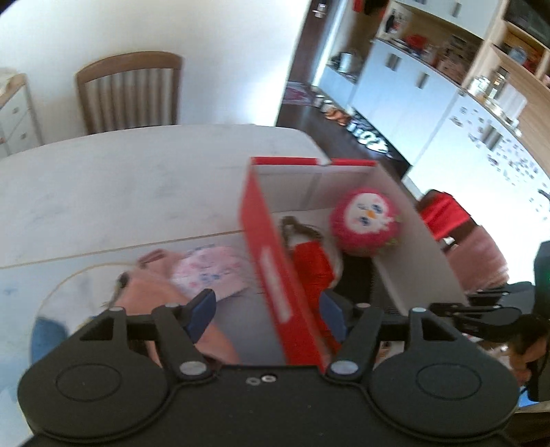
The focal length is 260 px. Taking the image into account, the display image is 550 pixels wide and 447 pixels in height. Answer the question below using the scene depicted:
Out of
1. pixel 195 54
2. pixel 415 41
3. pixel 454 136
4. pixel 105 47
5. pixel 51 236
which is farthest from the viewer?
pixel 415 41

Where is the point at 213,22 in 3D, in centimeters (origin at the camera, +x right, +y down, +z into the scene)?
(-23.6, -88.0, 77.3)

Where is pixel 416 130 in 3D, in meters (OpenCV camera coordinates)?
(1.156, -0.817, 1.665)

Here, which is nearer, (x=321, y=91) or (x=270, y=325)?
(x=270, y=325)

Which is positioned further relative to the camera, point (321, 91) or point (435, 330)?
point (321, 91)

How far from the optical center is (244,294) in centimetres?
30.7

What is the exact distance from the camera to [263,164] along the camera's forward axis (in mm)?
300

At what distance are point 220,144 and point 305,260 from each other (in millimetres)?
297

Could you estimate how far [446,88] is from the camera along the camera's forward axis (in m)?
1.29

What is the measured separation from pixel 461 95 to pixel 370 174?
5.474 ft

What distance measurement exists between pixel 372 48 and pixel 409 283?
243.4 cm

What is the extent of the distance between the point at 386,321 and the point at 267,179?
26.3cm

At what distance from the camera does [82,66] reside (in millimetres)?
674

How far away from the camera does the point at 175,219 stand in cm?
34.9

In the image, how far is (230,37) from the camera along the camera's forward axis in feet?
2.83

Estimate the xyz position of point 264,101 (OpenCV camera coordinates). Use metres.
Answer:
(-0.031, -0.688, 1.212)

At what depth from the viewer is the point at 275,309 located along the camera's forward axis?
0.26 meters

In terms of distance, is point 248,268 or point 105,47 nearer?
point 248,268

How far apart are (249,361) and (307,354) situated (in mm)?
92

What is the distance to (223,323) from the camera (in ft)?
0.91

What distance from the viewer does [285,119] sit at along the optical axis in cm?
211.6

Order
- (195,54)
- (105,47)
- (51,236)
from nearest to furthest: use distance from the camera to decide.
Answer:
(51,236)
(105,47)
(195,54)

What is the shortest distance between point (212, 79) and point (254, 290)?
42.52 inches
